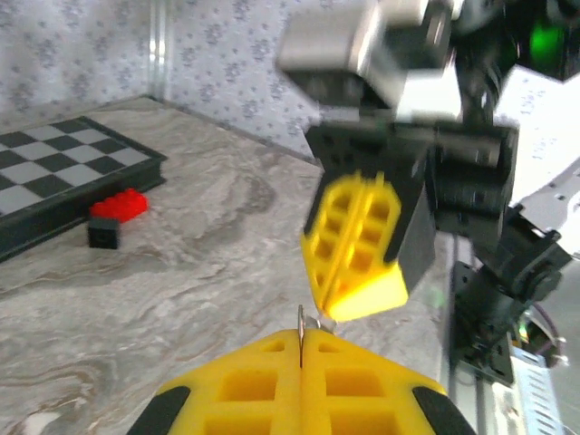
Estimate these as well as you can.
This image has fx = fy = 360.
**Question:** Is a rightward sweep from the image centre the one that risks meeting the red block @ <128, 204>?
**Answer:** no

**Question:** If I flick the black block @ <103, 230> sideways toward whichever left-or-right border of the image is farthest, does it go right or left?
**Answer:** right

